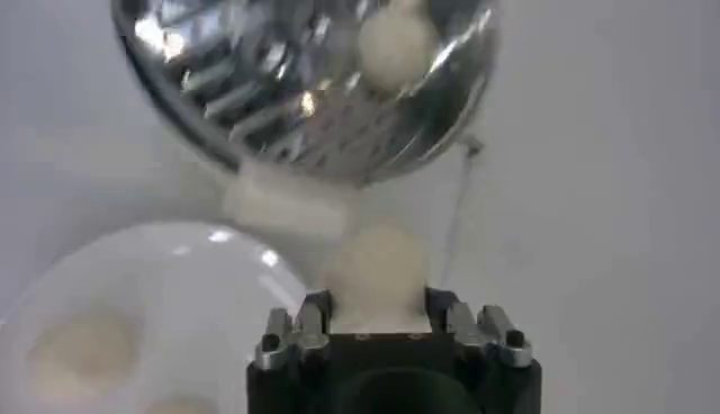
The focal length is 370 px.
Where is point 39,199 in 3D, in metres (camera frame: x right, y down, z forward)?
(-0.300, -0.012, 0.336)

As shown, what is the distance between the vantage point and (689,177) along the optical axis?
1.919 ft

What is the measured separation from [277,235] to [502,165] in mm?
311

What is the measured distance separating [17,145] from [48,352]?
0.627 ft

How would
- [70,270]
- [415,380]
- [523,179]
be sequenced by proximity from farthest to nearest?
[523,179], [70,270], [415,380]

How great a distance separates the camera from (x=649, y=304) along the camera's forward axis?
0.55 m

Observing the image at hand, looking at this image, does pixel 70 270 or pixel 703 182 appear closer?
pixel 70 270

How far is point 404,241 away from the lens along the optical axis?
0.22 m

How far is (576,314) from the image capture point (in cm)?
50.1

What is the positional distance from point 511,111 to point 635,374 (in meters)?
0.43

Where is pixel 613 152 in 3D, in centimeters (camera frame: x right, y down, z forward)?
(36.9, -8.8, 53.3)

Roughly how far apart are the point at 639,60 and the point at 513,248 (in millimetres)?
364

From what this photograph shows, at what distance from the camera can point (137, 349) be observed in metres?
0.36

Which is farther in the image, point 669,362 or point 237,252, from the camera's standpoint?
point 669,362

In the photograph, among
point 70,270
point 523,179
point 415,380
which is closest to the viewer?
point 415,380

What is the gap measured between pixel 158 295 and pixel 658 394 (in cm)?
70.8

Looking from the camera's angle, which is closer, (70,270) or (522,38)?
(70,270)

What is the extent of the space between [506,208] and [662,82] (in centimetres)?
35.1

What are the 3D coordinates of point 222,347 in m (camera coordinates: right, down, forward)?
(-0.149, 0.143, 0.387)

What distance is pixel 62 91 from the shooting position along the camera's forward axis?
13.79 inches

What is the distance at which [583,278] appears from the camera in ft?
1.66

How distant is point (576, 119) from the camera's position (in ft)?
1.69

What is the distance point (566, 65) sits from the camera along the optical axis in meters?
0.52
